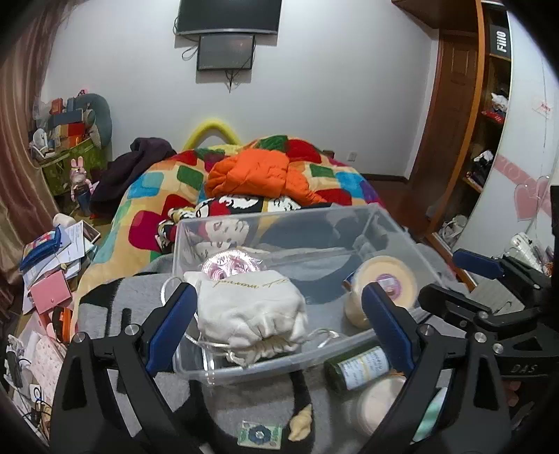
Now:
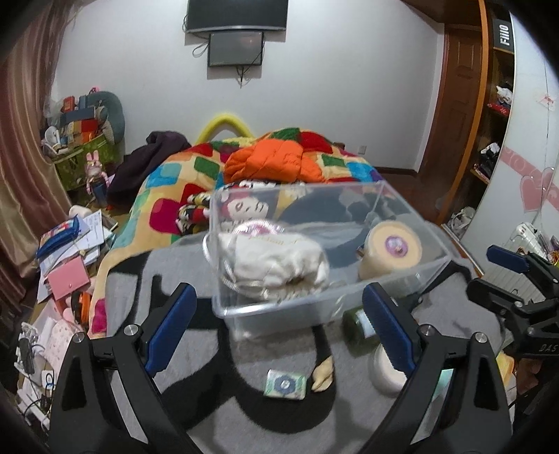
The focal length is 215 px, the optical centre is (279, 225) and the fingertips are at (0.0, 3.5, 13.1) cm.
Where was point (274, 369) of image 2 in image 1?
[247, 418]
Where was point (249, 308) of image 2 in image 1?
[213, 372]
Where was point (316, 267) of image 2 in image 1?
[291, 324]
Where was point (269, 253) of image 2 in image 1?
[236, 309]
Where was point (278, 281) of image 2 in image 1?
[245, 343]
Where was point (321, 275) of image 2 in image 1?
[298, 330]
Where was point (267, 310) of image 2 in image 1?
[234, 373]
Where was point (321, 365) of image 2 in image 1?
[298, 415]
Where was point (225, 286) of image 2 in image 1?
[188, 342]
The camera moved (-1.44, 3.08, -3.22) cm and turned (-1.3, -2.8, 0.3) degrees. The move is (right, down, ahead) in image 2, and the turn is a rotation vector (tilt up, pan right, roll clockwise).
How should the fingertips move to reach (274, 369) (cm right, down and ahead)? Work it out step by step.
Match in image 1: (247, 418)
Lens distortion: too large to triangulate
Depth by eye ≈ 16.6 cm
Right of the camera ≈ -0.5 cm
Down from the camera ≈ 13.2 cm
From the fingertips = (right, down, depth) - fingertips = (-0.5, 13.2, 16.6) - (0.0, 3.5, 13.1) = (-0.5, 9.7, 3.5) cm
Would the fingertips close on that exact spot? no
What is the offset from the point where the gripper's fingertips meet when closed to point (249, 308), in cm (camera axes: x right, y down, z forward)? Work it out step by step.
Match in image 1: (213, 372)
Lens distortion: too large to triangulate
Depth by eye ≈ 14.2 cm
Right of the camera ≈ -2.1 cm
Down from the camera ≈ 5.9 cm
From the fingertips = (right, down, depth) - fingertips = (-2.1, 5.9, 14.2) - (0.0, 3.5, 13.1) = (-2.1, 2.4, 1.1) cm
Would the fingertips close on that exact spot? no
